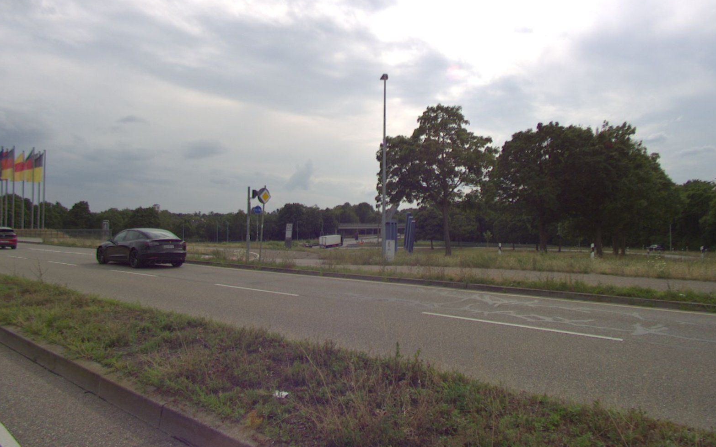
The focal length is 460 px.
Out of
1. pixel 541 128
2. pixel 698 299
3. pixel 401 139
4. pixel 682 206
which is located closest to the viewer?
pixel 698 299

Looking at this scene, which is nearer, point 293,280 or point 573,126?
point 293,280

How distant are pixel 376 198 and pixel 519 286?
22504mm

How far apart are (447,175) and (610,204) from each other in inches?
821

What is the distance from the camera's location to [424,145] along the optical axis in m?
30.1

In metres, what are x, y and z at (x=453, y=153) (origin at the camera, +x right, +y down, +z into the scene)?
(6.13, -4.38, 29.67)

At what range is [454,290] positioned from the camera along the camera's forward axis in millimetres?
11563

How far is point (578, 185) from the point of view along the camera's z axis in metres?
34.9

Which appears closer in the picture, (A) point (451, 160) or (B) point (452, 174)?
(B) point (452, 174)

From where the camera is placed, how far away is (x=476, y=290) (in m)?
11.6

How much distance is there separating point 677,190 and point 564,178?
1094 inches

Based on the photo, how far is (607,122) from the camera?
44182 millimetres

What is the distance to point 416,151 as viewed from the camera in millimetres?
30821

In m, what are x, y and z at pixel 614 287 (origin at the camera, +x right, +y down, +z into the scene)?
(5.65, 1.36, 10.37)

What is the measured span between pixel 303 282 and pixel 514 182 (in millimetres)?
27887

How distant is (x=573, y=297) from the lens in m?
10.4

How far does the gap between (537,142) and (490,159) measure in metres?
8.38

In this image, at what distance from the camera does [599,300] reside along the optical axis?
10175 millimetres

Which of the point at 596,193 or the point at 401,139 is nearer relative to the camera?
the point at 401,139

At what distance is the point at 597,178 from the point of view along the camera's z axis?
34.6 metres

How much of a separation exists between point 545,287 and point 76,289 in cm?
1082

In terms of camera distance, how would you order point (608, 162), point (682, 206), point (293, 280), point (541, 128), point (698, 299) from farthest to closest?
point (682, 206) > point (541, 128) > point (608, 162) > point (293, 280) > point (698, 299)

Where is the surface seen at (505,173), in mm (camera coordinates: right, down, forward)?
(11898, -3955, 37384)
